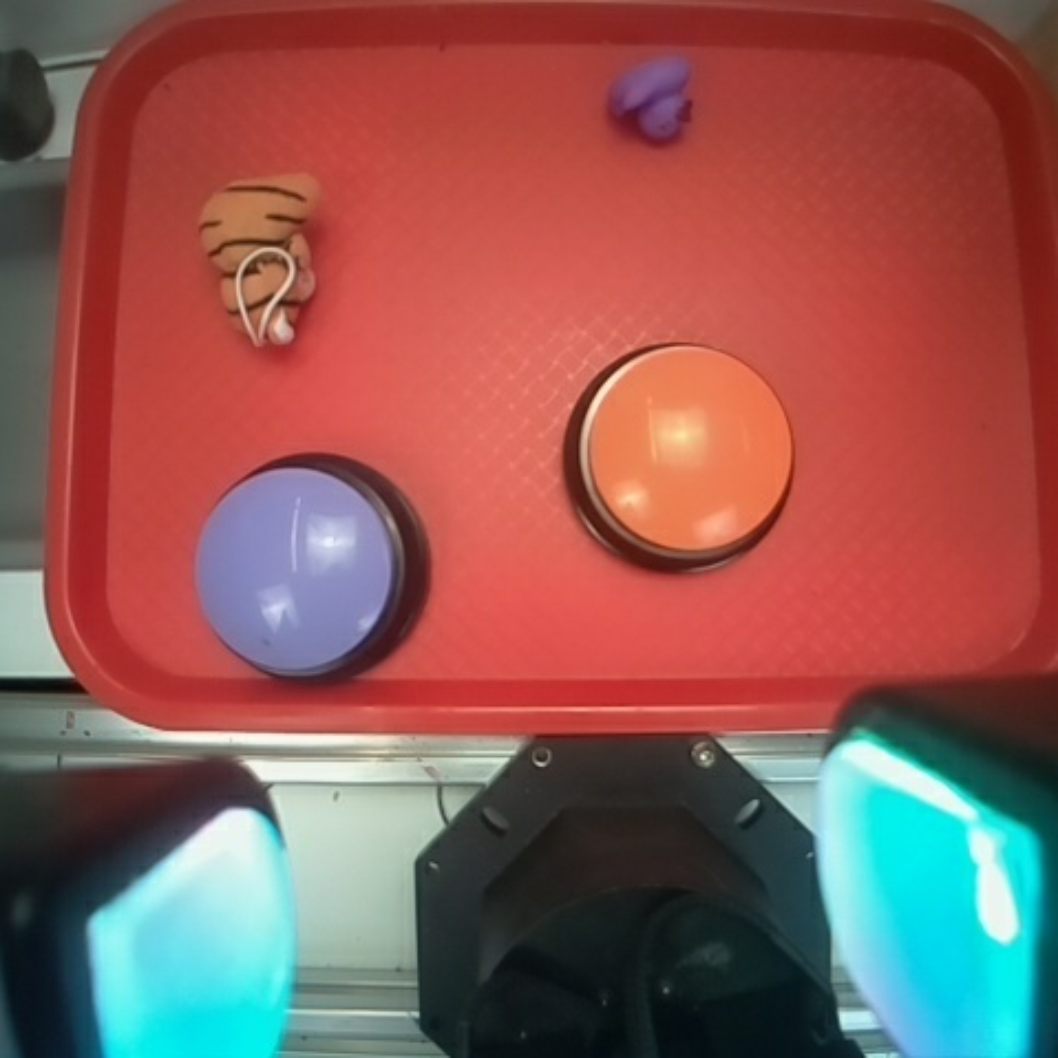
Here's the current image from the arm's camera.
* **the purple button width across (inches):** 3
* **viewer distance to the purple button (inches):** 10
